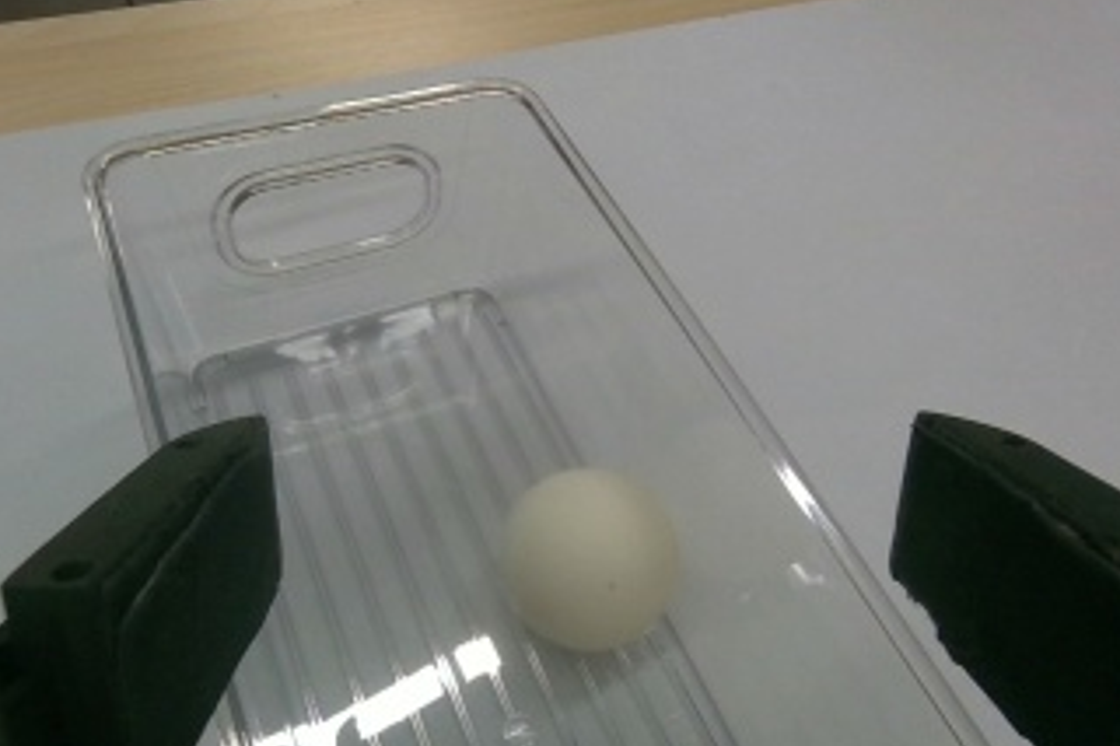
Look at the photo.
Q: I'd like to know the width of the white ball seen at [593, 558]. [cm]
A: 3.7
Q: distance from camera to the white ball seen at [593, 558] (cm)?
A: 15.6
